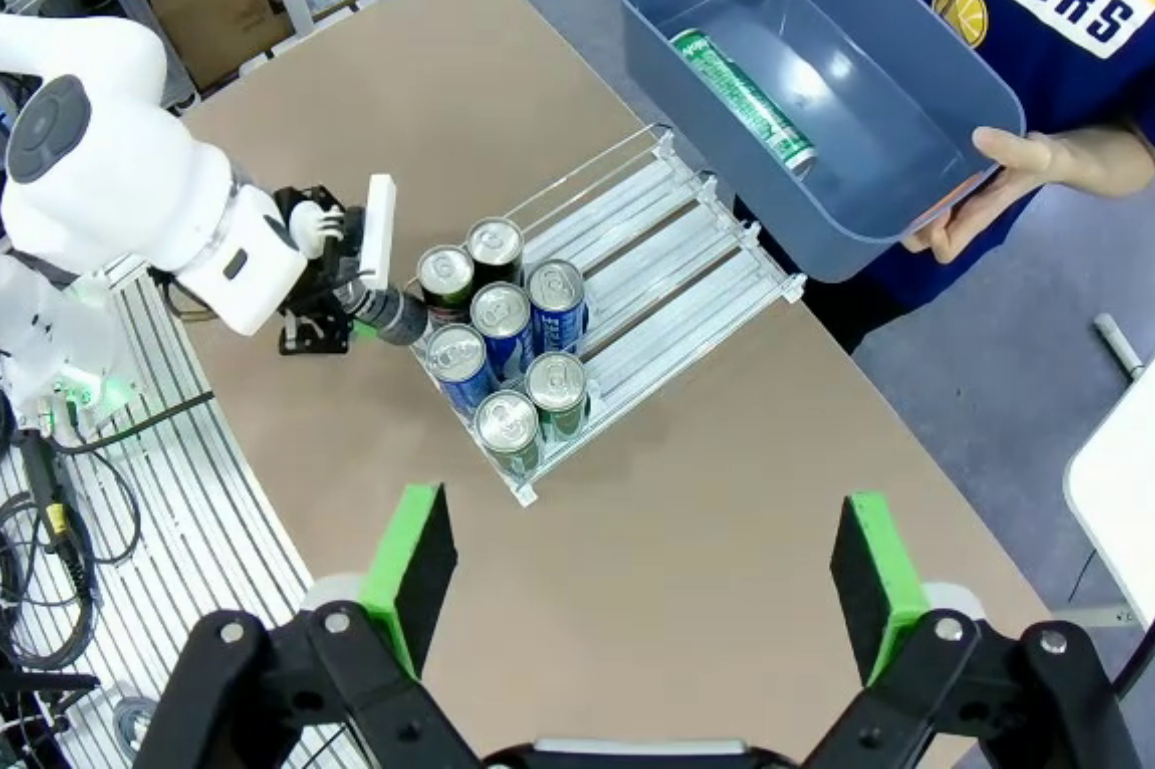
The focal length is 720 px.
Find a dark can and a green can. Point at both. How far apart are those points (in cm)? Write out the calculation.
Dark can: pixel (501, 306), depth ≈ 61.2 cm
Green can: pixel (555, 378), depth ≈ 59.2 cm
Difference across the image ≈ 7.7 cm
Depth difference = 61.2 - 59.2 = 2.0 cm
Distance = sqrt(difference across the image^2 + depth difference^2) = sqrt(7.7^2 + 2.0^2) = 8.0 cm
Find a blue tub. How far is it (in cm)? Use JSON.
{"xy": [884, 87], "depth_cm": 58.1}
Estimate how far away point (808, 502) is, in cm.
70.6
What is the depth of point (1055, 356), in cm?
179.8
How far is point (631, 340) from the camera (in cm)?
75.6
